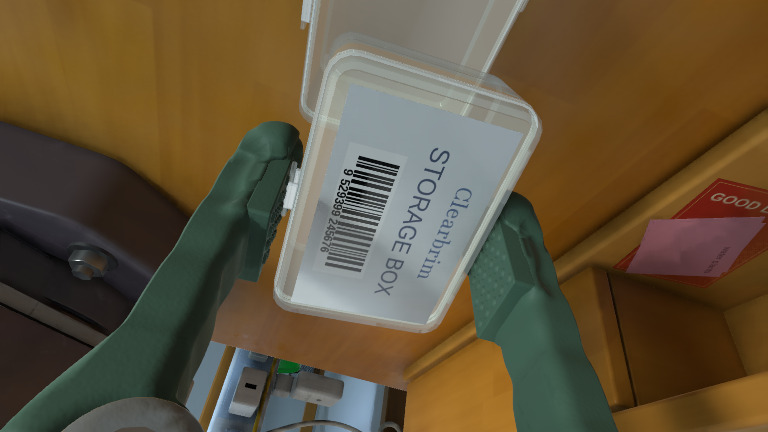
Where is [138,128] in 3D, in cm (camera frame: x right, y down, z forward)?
(-12.6, -4.5, 22.6)

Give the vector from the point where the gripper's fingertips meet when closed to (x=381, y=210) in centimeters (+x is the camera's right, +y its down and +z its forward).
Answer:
(-0.2, 0.3, -1.8)

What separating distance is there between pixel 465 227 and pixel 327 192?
0.130 ft

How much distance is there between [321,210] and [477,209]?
0.138ft

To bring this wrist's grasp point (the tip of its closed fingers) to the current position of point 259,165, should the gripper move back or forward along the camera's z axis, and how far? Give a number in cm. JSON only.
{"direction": "back", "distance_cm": 2.6}

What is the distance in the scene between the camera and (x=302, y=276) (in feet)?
0.421

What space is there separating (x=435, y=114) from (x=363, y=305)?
0.064 m

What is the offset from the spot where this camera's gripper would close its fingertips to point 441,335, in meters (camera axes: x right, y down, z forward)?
(0.048, 0.106, 0.238)

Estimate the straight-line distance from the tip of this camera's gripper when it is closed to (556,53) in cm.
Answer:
9.1

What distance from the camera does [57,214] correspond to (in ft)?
0.715

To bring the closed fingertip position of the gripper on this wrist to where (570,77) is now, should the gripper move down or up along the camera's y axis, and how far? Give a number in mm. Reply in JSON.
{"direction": "up", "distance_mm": 50}

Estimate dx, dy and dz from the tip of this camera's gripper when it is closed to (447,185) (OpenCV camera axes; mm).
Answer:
(15, -3, -21)

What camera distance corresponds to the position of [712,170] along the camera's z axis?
0.608 feet

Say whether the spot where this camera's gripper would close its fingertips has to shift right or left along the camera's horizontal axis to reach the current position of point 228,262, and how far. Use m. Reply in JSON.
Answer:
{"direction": "left", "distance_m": 0.032}

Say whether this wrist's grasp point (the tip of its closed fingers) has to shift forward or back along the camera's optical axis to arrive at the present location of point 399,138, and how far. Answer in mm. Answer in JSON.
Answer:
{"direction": "back", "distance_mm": 29}

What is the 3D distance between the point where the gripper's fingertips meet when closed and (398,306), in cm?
3.3

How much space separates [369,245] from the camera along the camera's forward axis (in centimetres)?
12.4

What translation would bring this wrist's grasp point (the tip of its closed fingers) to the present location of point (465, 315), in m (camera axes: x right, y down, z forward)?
(0.062, 0.082, 0.204)

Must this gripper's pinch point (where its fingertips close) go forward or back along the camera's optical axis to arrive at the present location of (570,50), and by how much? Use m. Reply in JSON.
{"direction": "forward", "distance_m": 0.029}

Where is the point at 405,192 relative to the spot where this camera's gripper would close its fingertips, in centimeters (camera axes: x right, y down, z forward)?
(0.4, -0.2, -2.1)
